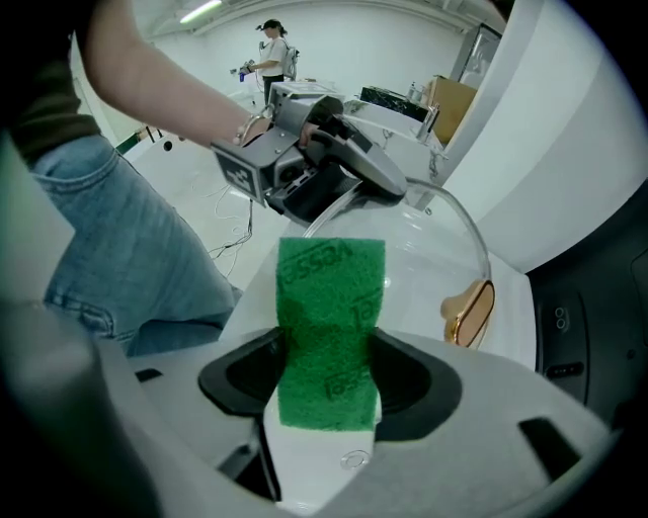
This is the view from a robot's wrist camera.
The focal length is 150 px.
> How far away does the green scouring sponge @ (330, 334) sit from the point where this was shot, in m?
Looks like 0.097 m.
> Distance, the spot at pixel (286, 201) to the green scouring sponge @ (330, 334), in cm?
About 13.0 cm apart.
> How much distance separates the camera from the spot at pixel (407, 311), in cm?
19.4 cm or so.
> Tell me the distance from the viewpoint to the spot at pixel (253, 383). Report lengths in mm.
Depth: 66 mm.
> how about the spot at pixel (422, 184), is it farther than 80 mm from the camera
yes
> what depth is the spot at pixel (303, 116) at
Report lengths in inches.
Close to 3.9 in.
